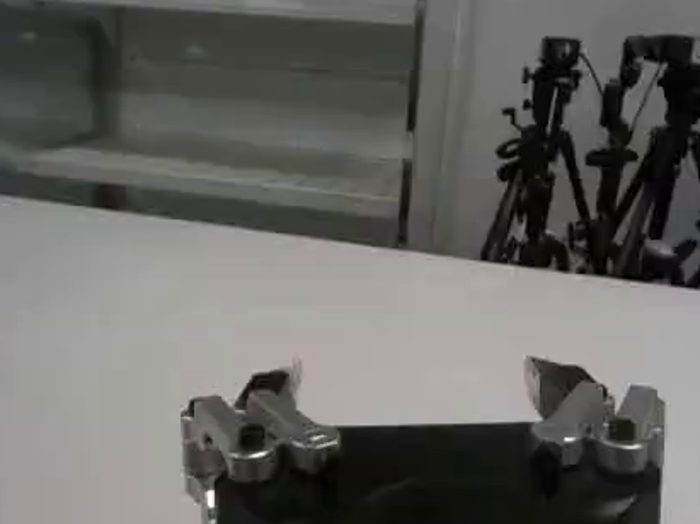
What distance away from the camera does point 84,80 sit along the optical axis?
156.4 centimetres

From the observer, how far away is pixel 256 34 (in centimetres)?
144.8

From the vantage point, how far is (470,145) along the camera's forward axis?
152.3 centimetres

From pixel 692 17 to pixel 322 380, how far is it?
146.1 cm

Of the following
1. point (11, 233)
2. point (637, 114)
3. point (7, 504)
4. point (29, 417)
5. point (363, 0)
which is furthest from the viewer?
point (637, 114)

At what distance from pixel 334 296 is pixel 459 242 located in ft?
3.71

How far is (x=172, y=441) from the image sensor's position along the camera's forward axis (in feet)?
1.11

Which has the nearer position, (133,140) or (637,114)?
(637,114)

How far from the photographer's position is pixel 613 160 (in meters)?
1.06

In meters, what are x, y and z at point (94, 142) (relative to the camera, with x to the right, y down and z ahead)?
(-0.654, -0.310, 1.517)

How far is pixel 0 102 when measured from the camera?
131.1 centimetres

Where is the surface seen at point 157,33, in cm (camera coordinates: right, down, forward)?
(-50.1, -60.0, 152.3)

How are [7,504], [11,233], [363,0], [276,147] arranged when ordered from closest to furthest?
[7,504]
[11,233]
[363,0]
[276,147]

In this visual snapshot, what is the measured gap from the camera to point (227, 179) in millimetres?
1200

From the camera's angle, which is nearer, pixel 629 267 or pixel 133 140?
pixel 629 267

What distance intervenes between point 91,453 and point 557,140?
949 mm

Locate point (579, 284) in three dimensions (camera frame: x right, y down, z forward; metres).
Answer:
(0.248, 0.025, 0.586)

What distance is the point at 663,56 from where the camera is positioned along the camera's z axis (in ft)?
3.35

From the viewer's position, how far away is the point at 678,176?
1.10 metres

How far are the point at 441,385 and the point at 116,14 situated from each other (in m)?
1.52

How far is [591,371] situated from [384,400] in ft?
0.56

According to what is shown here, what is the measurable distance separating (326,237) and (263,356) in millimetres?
1101

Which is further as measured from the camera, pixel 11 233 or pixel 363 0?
pixel 363 0
